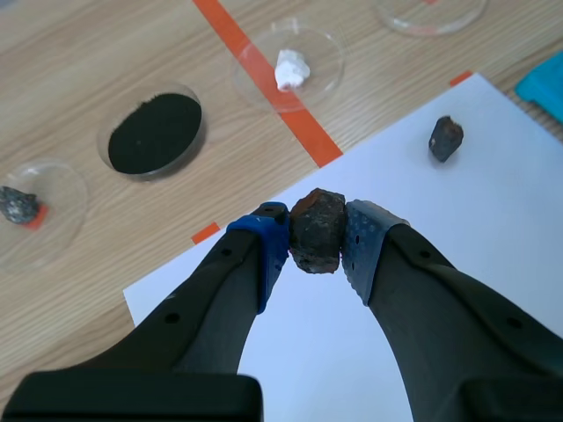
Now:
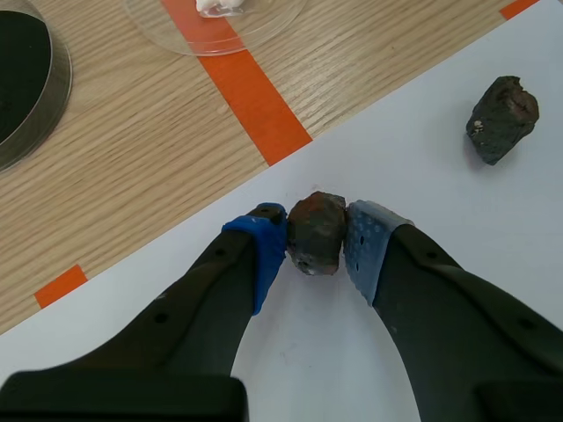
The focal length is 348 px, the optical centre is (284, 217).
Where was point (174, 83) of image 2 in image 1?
[265, 127]
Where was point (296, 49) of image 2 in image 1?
[333, 107]
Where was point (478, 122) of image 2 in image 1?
[433, 140]
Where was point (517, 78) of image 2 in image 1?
[449, 116]
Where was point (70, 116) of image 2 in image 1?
[207, 146]
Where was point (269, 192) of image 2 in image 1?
[320, 181]
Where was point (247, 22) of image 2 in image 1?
[305, 93]
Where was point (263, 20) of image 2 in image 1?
[314, 92]
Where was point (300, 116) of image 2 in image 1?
[336, 141]
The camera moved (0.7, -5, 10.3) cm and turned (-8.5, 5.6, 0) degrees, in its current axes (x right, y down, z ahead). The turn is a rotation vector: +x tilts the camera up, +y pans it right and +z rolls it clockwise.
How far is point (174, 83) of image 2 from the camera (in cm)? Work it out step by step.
Match in image 1: (265, 127)
Lens distortion: small
Corrected for the turn = (265, 127) rotated by (8.5, -5.6, 0) degrees = (229, 68)
Parallax in x = 229 - 174 = 55 px
Pixels from centre = 229 - 284 = -55 px
Depth = (focal length * move right - pixels from centre * move ahead) / parallax = (348 * 0.7 - (-55) * 10.3) / 55 = (243.6 - (-566.5)) / 55 = 810.1 / 55 = 14.7 cm
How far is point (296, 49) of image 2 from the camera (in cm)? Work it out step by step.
Match in image 1: (333, 107)
Lens distortion: small
Corrected for the turn = (333, 107) rotated by (8.5, -5.6, 0) degrees = (301, 48)
Parallax in x = 301 - 296 = 5 px, too small to triangulate
Depth ≈ 14.6 cm
